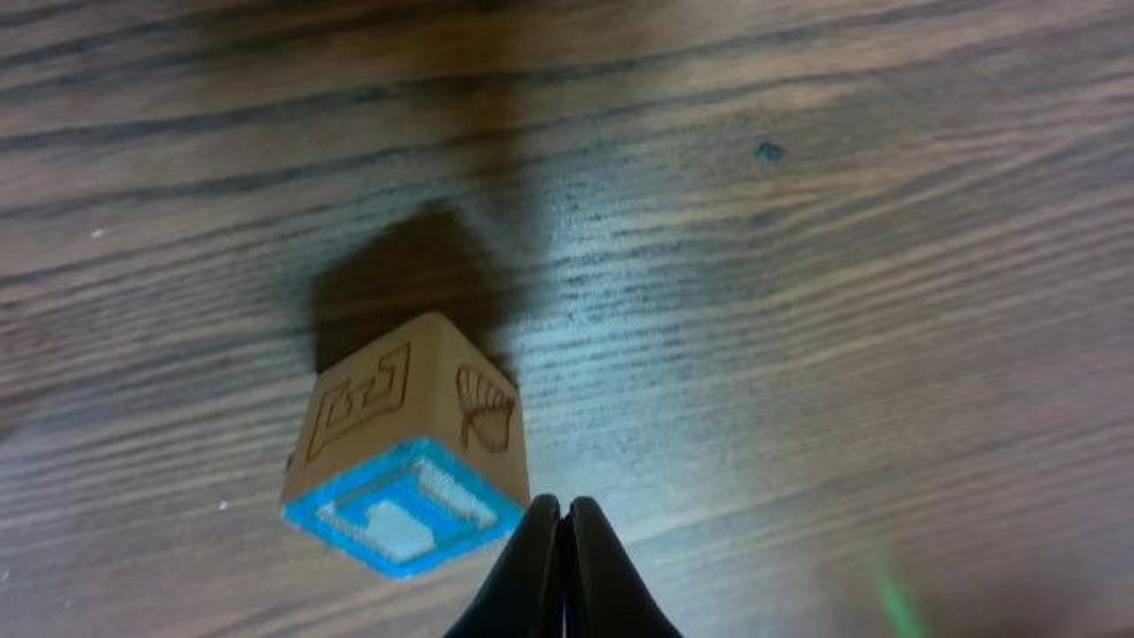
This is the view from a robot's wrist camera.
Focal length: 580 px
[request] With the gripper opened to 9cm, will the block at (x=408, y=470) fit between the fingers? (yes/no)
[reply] Yes
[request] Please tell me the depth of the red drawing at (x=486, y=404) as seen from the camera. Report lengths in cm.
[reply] 10.5cm
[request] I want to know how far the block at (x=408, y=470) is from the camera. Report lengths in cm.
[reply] 8.7cm
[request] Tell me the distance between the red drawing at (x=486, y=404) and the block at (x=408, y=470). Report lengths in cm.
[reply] 2.2cm
